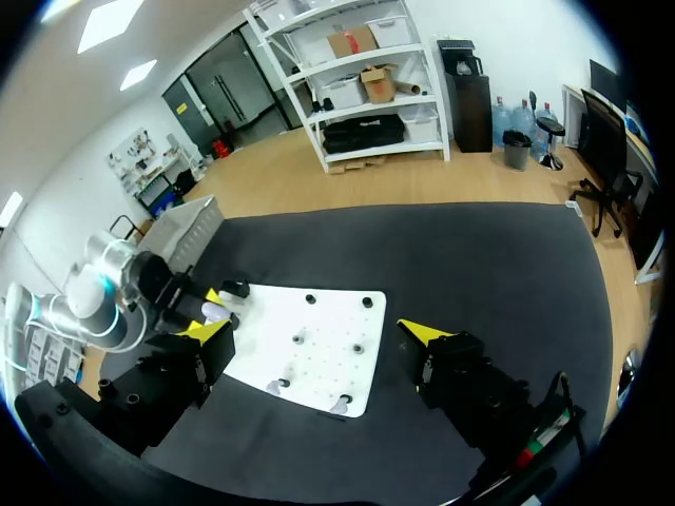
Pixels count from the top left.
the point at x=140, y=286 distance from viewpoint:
9.7 inches
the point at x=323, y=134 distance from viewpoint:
75.1 inches
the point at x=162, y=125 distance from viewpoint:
118.9 inches
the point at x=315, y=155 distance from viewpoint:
95.8 inches
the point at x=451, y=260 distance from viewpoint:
10.6 inches
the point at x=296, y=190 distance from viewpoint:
80.8 inches
